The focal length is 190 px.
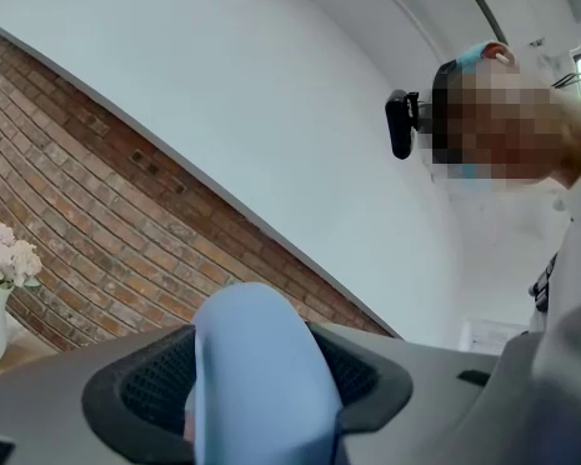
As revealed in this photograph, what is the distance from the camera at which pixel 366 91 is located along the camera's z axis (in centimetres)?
106.2

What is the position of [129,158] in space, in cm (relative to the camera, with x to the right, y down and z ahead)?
(-57.9, -28.5, 51.1)

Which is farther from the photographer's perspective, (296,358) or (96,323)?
(96,323)

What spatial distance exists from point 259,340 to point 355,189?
35.95 inches

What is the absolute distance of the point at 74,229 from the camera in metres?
0.391

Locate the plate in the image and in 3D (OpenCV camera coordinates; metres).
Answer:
(254,355), at (-0.016, 0.062, 0.084)

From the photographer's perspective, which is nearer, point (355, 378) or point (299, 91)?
point (355, 378)

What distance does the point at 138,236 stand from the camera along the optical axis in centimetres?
52.4

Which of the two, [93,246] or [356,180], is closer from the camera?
[93,246]

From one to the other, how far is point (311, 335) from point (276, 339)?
0.022 m

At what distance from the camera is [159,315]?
1.785ft

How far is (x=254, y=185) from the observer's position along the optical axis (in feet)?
2.043

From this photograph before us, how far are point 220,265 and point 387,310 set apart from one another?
1.016 m

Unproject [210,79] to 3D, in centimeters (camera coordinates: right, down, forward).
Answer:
(-26.7, -57.1, 54.0)

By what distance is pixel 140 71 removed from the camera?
0.403 metres

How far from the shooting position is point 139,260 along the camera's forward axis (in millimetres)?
521

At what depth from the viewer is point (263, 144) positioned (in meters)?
0.644

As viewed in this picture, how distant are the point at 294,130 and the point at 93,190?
80.6 centimetres
